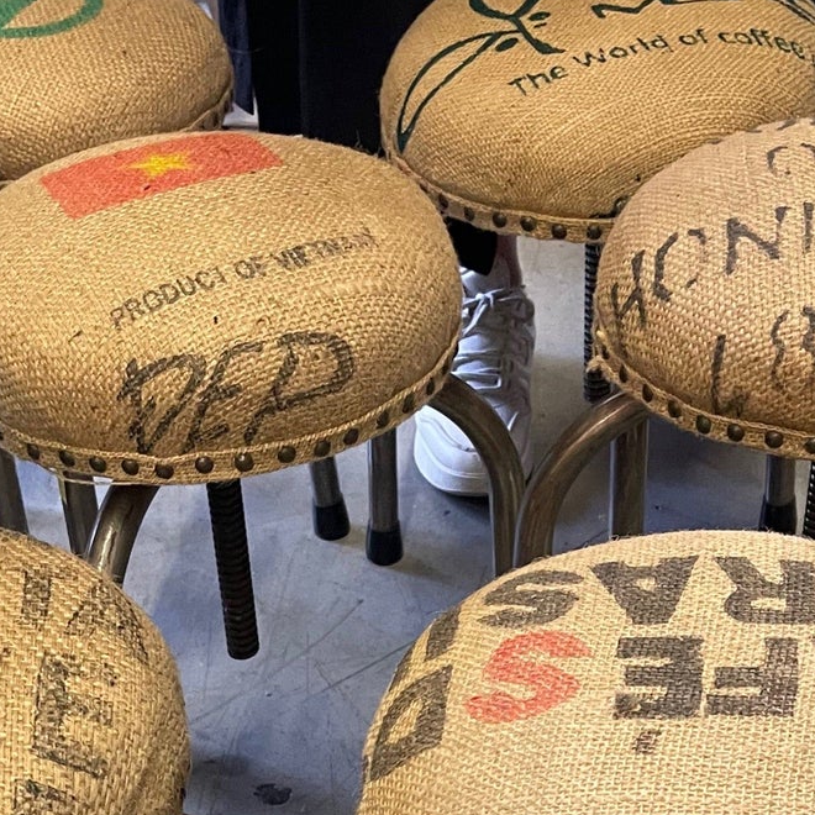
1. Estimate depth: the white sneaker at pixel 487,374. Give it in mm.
2382 mm.
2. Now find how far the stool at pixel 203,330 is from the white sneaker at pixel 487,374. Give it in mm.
852 mm.
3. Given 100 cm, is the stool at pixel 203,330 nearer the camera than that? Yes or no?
No.
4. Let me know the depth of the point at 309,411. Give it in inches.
62 in.
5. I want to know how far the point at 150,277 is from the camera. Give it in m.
1.58 m.
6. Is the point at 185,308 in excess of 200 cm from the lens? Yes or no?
No.
